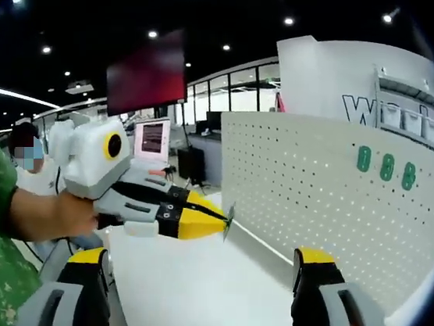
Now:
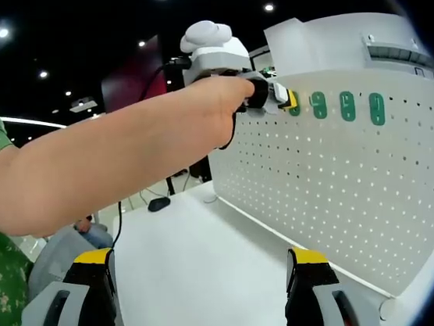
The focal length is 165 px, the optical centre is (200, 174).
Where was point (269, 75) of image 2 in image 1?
[272, 85]
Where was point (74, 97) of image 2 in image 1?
[72, 78]
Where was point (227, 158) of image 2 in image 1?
[243, 177]
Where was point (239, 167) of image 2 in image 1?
[255, 189]
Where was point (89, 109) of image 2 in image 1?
[85, 93]
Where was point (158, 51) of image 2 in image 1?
[178, 45]
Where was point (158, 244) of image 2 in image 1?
[161, 260]
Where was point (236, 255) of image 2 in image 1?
[245, 278]
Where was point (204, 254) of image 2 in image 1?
[213, 276]
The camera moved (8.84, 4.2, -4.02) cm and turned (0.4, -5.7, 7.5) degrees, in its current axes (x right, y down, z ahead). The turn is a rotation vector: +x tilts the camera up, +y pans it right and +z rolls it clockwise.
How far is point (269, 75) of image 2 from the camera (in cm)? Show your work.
In image 1: (272, 85)
Lens distortion: too large to triangulate
Depth ≈ 298.3 cm
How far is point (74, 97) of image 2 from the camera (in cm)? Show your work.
In image 1: (72, 78)
Lens distortion: too large to triangulate
Depth ≈ 320.5 cm
